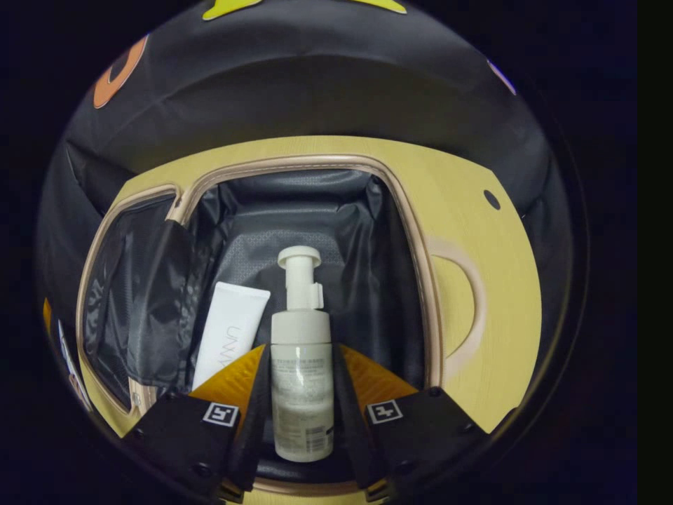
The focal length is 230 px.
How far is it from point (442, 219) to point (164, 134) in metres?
0.517

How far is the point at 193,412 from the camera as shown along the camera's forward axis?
5.0 centimetres

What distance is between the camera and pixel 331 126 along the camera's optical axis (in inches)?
17.45

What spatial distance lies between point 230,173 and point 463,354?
1.250 feet

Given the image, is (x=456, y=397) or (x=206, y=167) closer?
(x=456, y=397)

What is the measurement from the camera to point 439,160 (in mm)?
402

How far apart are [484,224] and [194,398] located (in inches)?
16.54

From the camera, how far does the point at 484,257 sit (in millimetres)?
290

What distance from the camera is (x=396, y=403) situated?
6.8 centimetres

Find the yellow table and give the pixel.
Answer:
(504, 280)

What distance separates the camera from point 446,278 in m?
0.267

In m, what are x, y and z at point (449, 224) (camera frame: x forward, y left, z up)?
(0.313, -0.169, 0.050)

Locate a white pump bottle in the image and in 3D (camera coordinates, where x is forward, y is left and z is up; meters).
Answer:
(301,365), at (0.109, 0.017, -0.068)

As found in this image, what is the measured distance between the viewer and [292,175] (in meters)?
0.269

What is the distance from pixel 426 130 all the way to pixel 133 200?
2.104ft

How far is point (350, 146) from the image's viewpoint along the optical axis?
15.74 inches

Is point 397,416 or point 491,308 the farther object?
point 491,308

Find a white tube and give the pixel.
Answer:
(230, 330)

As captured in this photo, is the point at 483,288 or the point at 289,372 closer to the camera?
the point at 289,372

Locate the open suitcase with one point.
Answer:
[413,231]

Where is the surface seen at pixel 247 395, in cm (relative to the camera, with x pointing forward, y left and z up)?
(7.6, 3.6, -7.0)
